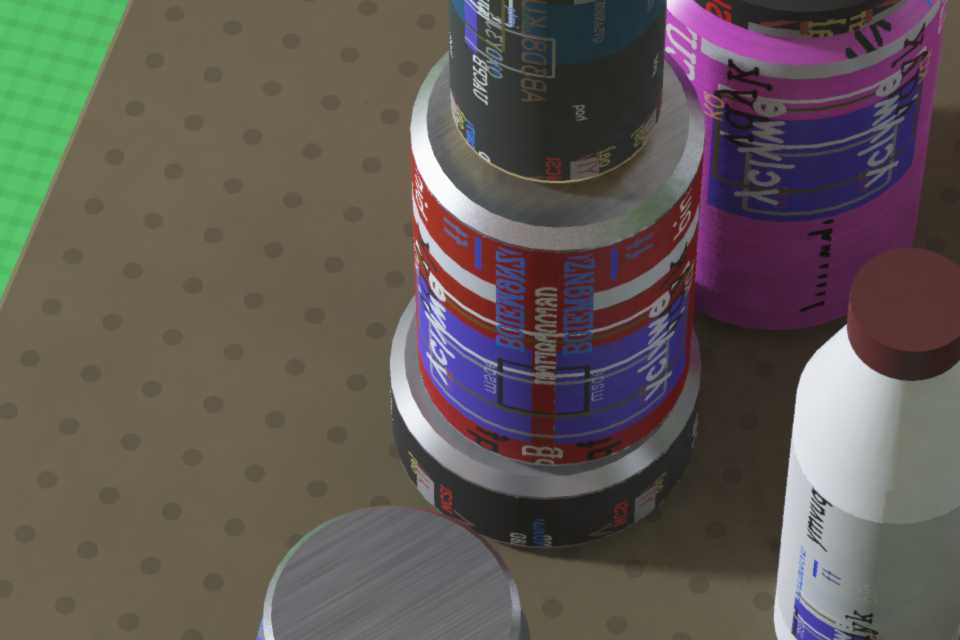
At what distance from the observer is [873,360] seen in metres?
1.033

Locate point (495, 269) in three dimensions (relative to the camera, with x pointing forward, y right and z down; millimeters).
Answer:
(1072, 4, -13)

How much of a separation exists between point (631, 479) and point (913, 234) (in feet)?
0.413

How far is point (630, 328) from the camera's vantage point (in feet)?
3.598

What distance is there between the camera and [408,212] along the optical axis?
1237mm

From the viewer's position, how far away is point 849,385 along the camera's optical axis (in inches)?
41.26

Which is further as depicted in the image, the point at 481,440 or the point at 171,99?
the point at 171,99

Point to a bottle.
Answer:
(878, 465)

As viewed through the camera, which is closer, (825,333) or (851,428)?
(851,428)

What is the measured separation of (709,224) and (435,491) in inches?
4.11

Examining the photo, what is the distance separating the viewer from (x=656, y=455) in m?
1.154

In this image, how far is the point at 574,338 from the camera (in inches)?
42.99

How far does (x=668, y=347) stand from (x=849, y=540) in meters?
0.076

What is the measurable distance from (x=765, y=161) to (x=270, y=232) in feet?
0.544

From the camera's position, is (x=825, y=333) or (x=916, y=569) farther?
(x=825, y=333)

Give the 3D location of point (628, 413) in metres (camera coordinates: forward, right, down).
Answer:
(1.131, 0.039, 0.025)

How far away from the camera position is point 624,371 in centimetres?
111.3

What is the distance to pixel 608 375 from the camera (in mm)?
1111
